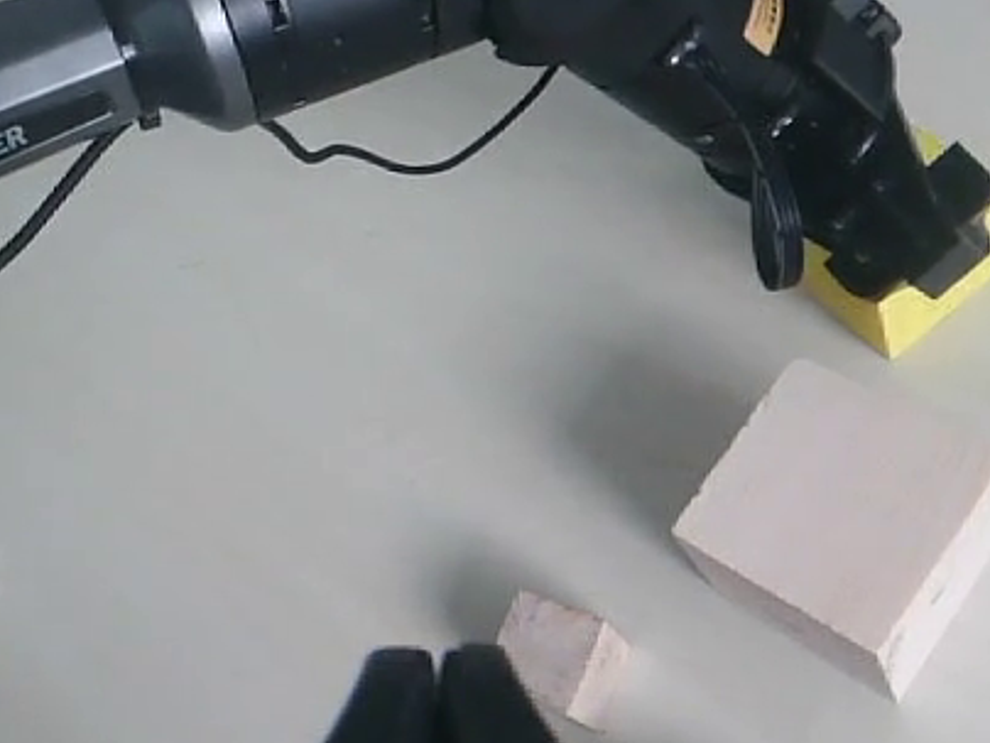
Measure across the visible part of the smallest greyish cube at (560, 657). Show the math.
True size ~ 4.9 cm
Edges: (501, 632), (613, 680)
Size in the image = sqrt((613 - 501)**2 + (680 - 632)**2) = 122 px
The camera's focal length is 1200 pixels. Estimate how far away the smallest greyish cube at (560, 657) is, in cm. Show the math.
Depth = focal length * true size / size in the image = 1200 * 4.9 / 122 = 48.2 cm
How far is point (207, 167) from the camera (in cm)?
74.1
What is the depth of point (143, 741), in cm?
59.1
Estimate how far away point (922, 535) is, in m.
0.397
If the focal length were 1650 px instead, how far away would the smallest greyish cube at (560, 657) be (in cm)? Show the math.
Depth = focal length * true size / size in the image = 1650 * 4.9 / 122 = 66.3 cm
